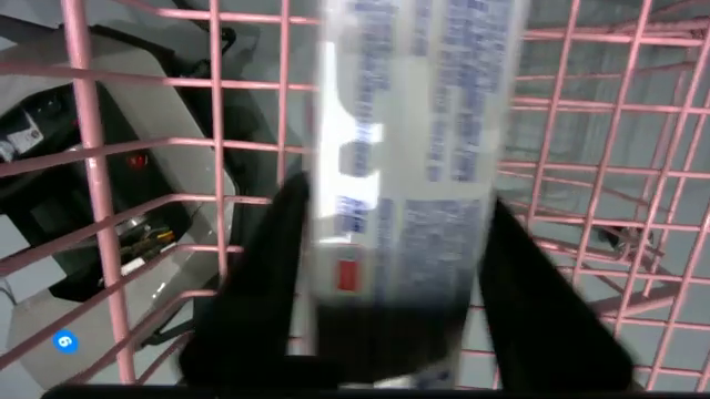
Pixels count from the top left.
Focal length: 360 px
the surface at (507, 180) depth (from camera): 28.9in.
the surface at (265, 134) depth (from camera): 30.4in.
the surface at (592, 53) depth (from camera): 25.4in.
the surface at (196, 33) depth (from camera): 26.6in.
the surface at (520, 124) depth (from camera): 27.4in.
the surface at (251, 94) depth (from camera): 29.7in.
the surface at (163, 174) distance from viewpoint: 22.2in.
the surface at (265, 134)–the surface at (251, 94) distance: 3.3in.
